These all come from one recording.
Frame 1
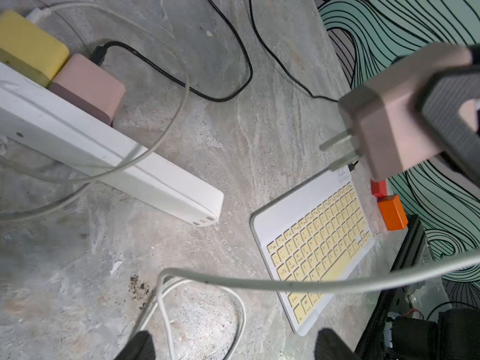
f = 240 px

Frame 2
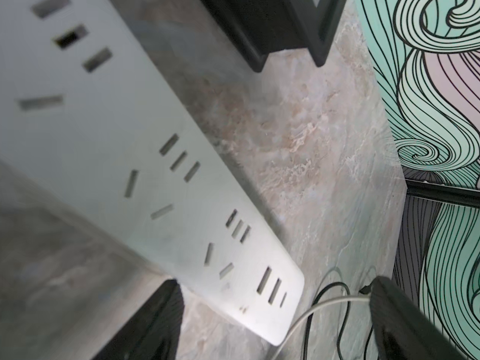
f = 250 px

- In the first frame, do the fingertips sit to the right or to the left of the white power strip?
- right
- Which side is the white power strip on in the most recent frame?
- left
